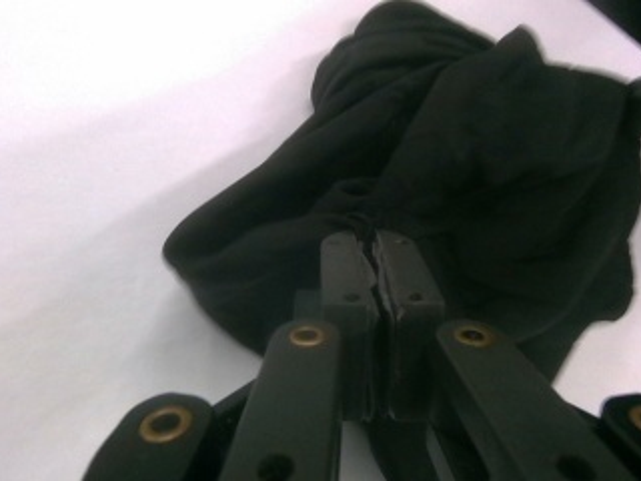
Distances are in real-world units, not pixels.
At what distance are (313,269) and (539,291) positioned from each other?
0.323 feet

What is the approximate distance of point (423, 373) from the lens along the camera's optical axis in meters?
0.08

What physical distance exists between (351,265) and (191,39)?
196 millimetres

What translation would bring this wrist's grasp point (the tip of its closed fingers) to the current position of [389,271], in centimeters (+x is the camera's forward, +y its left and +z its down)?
(-2.4, -0.4, -0.1)

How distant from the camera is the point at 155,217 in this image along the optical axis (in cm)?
17.7

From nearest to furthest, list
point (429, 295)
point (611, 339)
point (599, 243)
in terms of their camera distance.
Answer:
point (429, 295) < point (599, 243) < point (611, 339)

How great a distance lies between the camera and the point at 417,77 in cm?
18.5

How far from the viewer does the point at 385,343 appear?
84 millimetres

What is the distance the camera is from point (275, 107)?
229mm

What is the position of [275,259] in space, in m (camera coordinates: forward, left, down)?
(0.136, 0.014, 0.006)

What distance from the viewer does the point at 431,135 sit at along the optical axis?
16.5 centimetres

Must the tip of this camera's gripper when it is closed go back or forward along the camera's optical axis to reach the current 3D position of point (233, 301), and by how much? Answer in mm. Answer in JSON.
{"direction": "forward", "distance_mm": 31}

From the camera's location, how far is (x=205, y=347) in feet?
0.52

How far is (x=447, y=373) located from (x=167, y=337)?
11.7 centimetres

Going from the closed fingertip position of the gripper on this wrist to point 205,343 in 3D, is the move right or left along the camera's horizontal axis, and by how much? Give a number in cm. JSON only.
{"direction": "left", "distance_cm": 5.2}

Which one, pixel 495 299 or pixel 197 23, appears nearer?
pixel 495 299

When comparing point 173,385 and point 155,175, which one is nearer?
point 173,385

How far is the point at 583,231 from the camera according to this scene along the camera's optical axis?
177mm

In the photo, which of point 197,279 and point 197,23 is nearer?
point 197,279

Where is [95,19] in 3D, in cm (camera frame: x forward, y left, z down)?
(21.8, 11.4, -11.2)

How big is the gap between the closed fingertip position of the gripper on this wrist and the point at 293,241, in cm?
3.0

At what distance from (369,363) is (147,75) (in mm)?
191

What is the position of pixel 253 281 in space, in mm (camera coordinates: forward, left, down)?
(141, 22, 13)

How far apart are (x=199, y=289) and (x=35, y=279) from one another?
0.188 ft

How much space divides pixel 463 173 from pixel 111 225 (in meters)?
0.14

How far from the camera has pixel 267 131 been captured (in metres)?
0.22

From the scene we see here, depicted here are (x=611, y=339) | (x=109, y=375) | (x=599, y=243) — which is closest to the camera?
(x=109, y=375)
